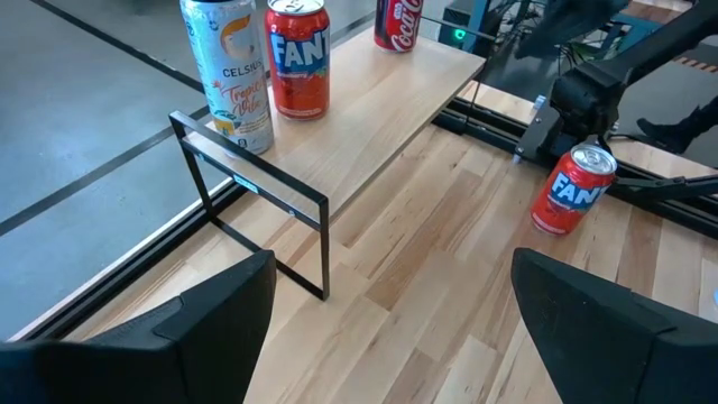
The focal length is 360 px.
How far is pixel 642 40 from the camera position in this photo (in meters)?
0.525

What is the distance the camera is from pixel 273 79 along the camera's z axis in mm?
392

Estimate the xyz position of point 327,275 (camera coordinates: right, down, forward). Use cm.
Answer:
(-3.8, 7.7, 39.8)

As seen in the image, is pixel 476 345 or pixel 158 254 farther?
pixel 158 254

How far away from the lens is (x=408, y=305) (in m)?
0.441

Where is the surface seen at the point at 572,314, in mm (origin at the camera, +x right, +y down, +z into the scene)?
(46, 24, 79)

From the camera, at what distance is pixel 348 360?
39.5cm

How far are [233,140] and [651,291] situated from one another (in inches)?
21.65

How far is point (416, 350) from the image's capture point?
40.7 cm

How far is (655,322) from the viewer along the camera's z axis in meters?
0.062

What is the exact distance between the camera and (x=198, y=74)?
237.3 cm

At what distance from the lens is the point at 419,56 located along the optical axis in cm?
54.6

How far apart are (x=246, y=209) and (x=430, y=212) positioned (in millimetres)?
270

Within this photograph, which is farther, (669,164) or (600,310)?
(669,164)

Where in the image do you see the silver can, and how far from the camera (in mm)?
(230, 67), 302 mm

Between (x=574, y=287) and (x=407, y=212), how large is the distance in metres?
0.462

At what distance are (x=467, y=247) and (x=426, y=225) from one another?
0.211ft

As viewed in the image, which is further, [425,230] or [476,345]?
[425,230]
